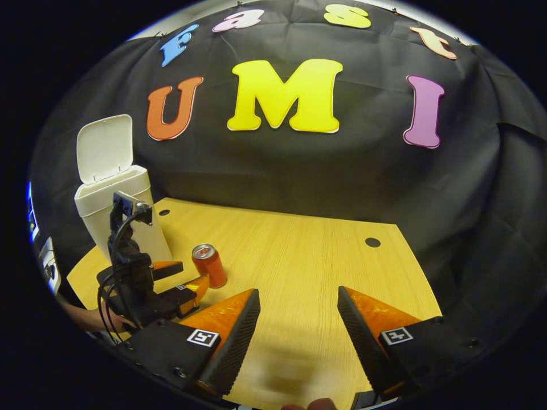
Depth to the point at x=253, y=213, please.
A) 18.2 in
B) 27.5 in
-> B
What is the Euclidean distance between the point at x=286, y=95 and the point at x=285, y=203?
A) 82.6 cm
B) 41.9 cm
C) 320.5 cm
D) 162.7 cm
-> B
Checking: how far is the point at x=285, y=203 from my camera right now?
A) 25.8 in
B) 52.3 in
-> A
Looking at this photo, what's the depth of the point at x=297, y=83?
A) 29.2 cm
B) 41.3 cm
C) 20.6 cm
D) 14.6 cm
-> B
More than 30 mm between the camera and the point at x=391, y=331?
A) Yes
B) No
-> A
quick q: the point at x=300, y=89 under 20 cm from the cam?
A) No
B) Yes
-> A
